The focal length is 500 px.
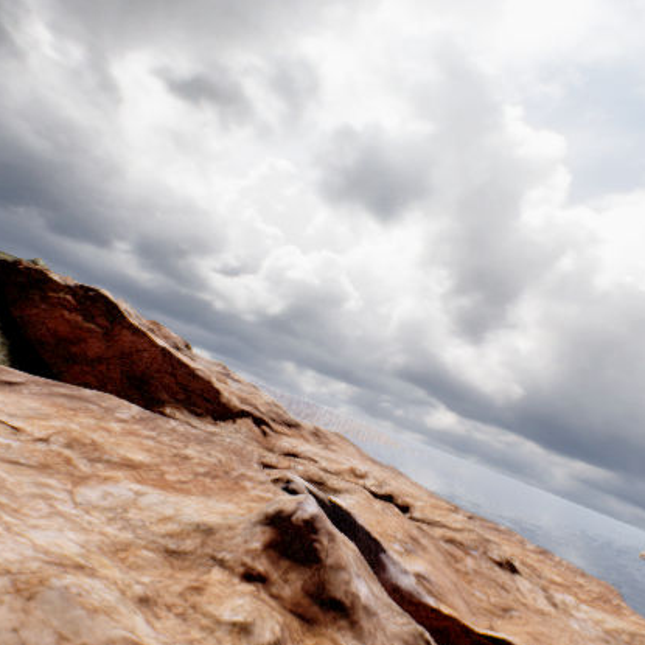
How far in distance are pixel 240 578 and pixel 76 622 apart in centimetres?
657

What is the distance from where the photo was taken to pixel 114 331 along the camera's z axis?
143 ft

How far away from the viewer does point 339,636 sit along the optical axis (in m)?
15.3

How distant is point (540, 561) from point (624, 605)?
330 inches

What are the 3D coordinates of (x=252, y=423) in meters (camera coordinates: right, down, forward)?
(-6.65, 9.89, 48.60)

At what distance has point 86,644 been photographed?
9810 millimetres

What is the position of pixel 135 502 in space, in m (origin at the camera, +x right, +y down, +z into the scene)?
(-7.19, 7.05, 19.66)

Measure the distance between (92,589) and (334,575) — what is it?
27.5 feet

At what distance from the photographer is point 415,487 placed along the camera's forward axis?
57518 mm

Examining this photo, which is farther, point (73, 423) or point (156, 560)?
point (73, 423)

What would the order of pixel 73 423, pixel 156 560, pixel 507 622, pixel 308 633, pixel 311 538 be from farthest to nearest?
pixel 507 622, pixel 73 423, pixel 311 538, pixel 156 560, pixel 308 633

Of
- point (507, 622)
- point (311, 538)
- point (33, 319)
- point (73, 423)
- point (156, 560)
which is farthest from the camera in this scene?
point (33, 319)

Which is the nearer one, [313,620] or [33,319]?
[313,620]

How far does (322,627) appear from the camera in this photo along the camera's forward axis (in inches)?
608

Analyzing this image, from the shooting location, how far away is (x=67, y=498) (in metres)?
17.9

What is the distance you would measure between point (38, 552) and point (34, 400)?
55.2 ft

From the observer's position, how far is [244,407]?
49447 millimetres

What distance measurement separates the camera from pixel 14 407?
24.9 meters

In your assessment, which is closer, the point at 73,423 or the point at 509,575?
the point at 73,423

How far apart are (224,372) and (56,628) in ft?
189

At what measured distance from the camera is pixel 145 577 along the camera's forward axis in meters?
14.7

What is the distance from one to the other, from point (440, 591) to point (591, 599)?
34535 millimetres

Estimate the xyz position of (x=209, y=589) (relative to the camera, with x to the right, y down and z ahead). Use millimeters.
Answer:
(-3321, 7954, 14913)
